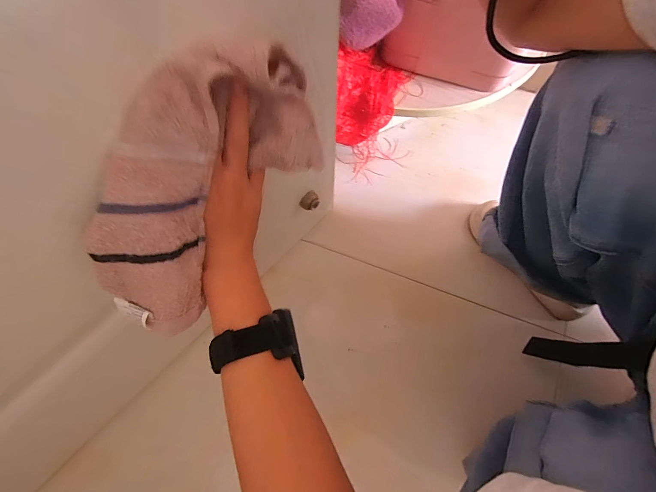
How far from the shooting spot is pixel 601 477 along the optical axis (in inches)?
7.44

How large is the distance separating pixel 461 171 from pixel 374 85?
0.252 meters

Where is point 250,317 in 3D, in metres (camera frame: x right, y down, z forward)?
(-0.060, 0.055, 0.248)

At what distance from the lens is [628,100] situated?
0.216 metres

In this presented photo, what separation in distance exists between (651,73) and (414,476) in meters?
0.539

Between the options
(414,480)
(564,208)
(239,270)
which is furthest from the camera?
(414,480)

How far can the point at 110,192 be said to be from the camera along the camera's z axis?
0.193 metres

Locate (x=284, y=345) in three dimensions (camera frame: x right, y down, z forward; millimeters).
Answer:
(-40, 93, 300)

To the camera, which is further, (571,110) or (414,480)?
(414,480)

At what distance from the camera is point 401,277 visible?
22.92 inches

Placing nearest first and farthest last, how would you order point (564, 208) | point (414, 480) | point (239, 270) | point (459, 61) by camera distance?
1. point (239, 270)
2. point (564, 208)
3. point (414, 480)
4. point (459, 61)

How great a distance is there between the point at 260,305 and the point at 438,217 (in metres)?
0.474

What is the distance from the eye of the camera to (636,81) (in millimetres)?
211

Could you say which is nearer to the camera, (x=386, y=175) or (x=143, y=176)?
(x=143, y=176)

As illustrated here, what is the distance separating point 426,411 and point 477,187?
1.402 ft

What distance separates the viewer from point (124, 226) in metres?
0.201

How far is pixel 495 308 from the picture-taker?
56.1cm

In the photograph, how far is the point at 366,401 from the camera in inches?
21.61

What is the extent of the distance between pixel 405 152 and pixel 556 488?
0.589 metres

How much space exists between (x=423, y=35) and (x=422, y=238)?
13.37 inches

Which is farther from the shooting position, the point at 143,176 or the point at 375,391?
the point at 375,391

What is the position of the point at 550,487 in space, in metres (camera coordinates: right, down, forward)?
(0.116, 0.126, 0.168)

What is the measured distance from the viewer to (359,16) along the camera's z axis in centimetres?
44.5
